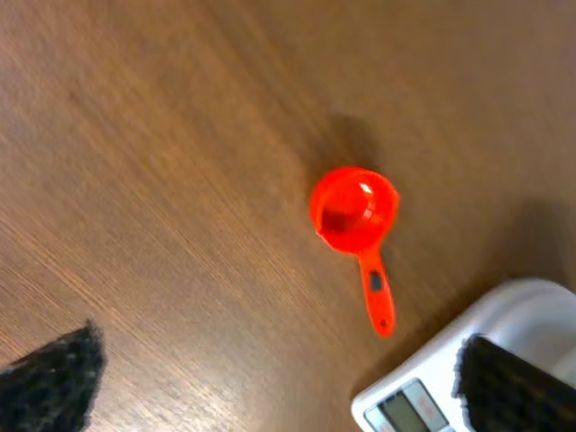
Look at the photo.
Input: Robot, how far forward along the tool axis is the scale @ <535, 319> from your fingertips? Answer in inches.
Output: 6.9 inches.
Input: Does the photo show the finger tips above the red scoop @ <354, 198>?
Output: No.
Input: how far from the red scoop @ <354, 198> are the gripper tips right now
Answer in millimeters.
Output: 196 millimeters.
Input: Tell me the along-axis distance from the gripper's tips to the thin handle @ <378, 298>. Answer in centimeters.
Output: 17.4 centimeters.
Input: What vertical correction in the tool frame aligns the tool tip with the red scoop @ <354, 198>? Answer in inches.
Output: Down by 1.5 inches.
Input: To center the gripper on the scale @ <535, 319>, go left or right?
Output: Right.
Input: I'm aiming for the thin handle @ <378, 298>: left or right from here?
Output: Right.
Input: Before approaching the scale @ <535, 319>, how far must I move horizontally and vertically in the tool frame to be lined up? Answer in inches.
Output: Right by 8.0 inches, down by 5.6 inches.
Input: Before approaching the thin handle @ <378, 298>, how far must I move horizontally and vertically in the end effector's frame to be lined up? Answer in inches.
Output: Right by 2.8 inches, down by 4.7 inches.
